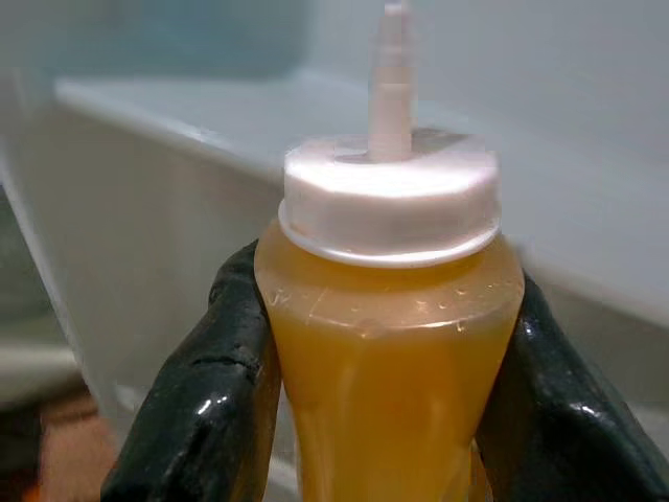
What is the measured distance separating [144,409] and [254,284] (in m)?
0.023

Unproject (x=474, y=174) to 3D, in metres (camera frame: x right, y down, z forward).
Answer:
(0.020, -0.011, 0.060)

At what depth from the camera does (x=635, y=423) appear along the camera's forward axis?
56 mm

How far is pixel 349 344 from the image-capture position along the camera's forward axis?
58mm

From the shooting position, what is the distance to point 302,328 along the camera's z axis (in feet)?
0.200

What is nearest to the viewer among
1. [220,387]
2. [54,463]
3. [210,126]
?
[220,387]

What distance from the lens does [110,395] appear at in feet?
0.950

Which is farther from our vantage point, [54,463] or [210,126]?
[54,463]

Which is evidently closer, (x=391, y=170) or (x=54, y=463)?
(x=391, y=170)

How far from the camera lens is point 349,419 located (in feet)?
0.214

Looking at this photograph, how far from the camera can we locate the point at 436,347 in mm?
57

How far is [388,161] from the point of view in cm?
6.2

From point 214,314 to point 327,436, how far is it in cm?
2.8

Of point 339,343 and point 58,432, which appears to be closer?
point 339,343

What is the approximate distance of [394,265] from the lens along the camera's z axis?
0.059 metres

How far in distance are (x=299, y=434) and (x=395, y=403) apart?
0.023 metres

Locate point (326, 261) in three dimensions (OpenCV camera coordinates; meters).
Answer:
(-0.001, 0.002, 0.062)

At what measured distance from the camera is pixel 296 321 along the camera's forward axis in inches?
2.41

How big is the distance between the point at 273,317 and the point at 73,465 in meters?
0.513

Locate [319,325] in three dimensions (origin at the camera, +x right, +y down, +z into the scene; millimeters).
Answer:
(-2, 11, 59)

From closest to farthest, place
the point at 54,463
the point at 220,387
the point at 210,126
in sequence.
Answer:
the point at 220,387 < the point at 210,126 < the point at 54,463

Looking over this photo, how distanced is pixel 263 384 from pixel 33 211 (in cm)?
18.0

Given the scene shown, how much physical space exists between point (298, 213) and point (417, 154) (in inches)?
0.80
